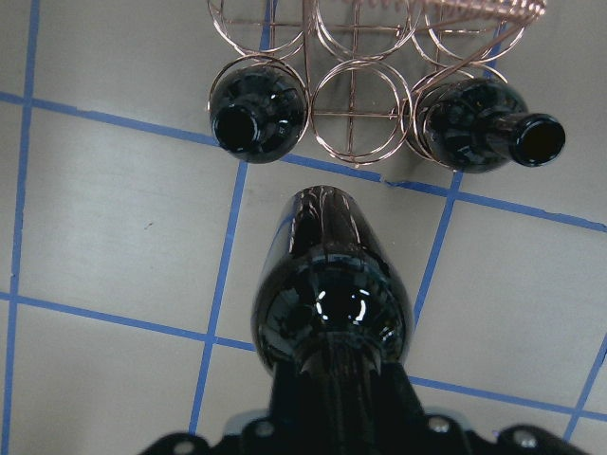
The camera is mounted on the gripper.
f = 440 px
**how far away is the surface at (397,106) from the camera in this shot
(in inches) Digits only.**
18.3

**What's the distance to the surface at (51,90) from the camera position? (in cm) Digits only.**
47.6

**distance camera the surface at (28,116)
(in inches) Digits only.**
19.0

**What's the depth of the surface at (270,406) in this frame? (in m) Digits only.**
0.127

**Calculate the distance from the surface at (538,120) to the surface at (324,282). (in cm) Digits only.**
14.9

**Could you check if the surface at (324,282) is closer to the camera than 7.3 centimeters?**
no

